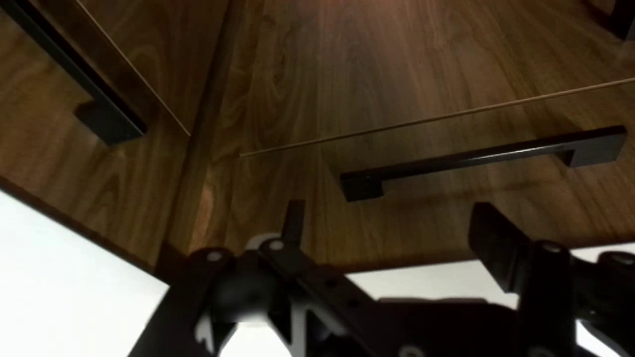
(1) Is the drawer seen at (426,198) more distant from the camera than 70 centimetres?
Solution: No.
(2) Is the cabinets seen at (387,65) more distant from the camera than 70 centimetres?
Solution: No.
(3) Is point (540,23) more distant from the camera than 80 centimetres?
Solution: No.
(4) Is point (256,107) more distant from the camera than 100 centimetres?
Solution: No.
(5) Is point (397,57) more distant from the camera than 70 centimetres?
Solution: No.
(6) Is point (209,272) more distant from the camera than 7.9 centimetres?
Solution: Yes.
